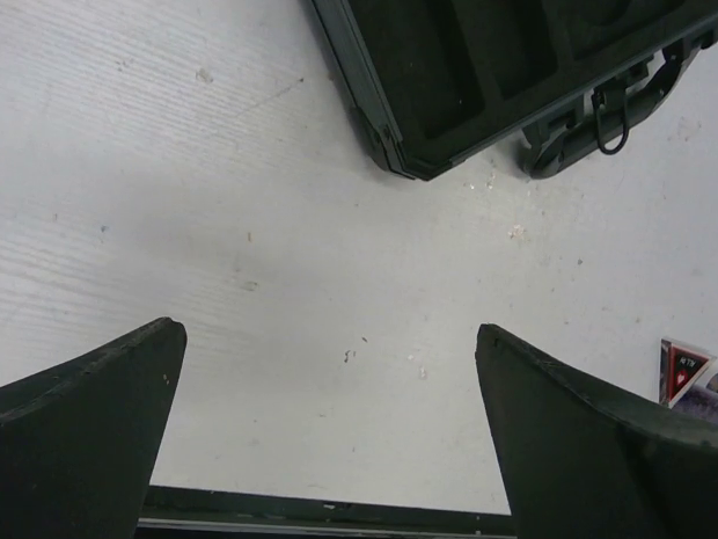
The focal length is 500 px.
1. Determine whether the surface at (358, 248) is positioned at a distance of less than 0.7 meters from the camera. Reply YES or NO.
YES
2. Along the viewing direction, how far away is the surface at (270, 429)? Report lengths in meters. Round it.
Around 0.33 meters.
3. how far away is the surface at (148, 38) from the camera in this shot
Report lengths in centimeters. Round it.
25 centimeters, roughly.
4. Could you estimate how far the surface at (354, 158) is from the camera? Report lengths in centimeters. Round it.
Estimated at 31 centimeters.
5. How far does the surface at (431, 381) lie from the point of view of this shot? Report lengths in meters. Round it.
Roughly 0.37 meters from the viewpoint.
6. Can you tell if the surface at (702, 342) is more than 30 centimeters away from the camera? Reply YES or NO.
YES
